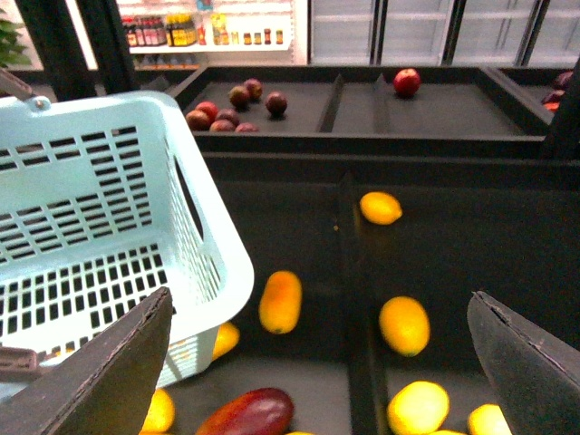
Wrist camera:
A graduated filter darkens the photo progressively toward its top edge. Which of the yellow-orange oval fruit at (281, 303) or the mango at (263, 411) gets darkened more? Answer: The yellow-orange oval fruit
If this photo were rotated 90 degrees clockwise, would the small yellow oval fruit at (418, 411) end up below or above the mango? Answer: Below
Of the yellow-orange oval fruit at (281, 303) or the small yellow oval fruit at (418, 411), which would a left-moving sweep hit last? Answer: The yellow-orange oval fruit
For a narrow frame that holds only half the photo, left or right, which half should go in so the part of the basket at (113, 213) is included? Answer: Left
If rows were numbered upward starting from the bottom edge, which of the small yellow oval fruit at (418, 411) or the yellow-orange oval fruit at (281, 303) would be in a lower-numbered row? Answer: The small yellow oval fruit
